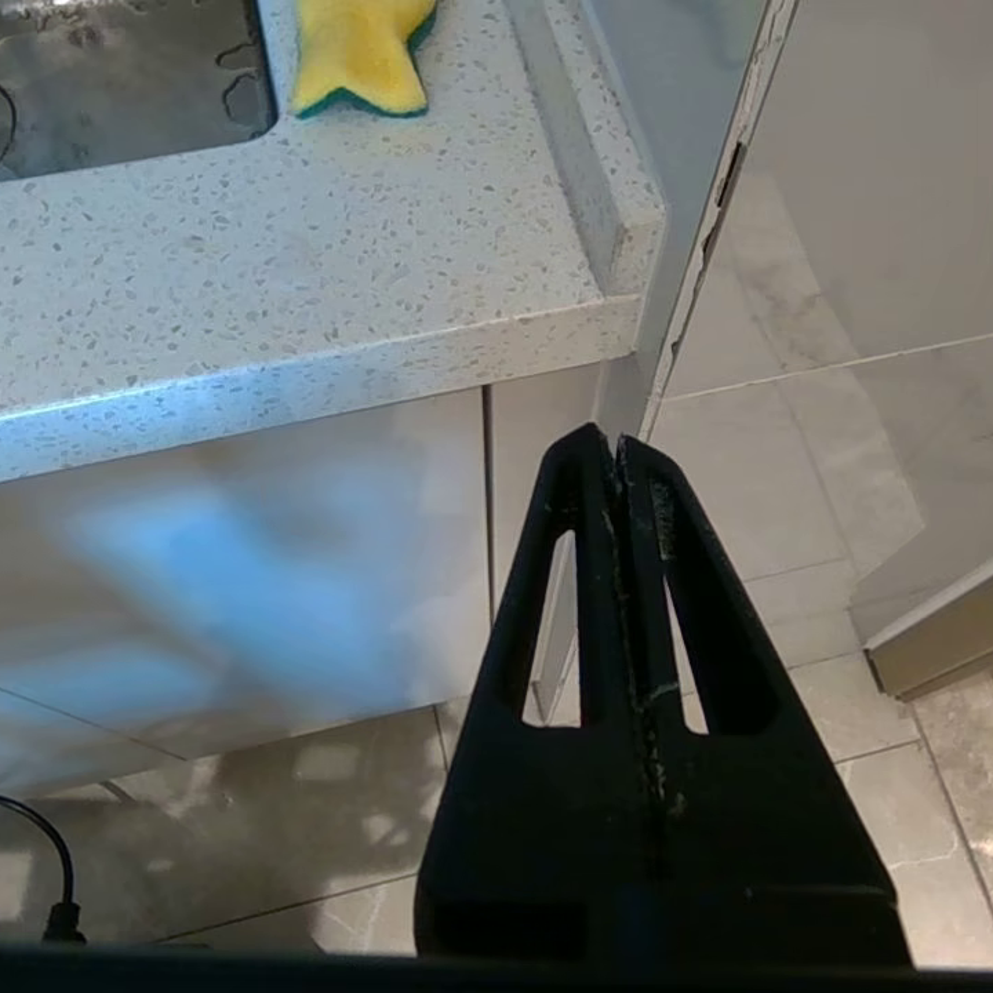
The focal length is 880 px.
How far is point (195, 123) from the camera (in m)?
0.588
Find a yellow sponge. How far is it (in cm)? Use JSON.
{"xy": [353, 46], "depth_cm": 31.7}
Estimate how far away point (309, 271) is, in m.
0.299
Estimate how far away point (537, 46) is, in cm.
31.6
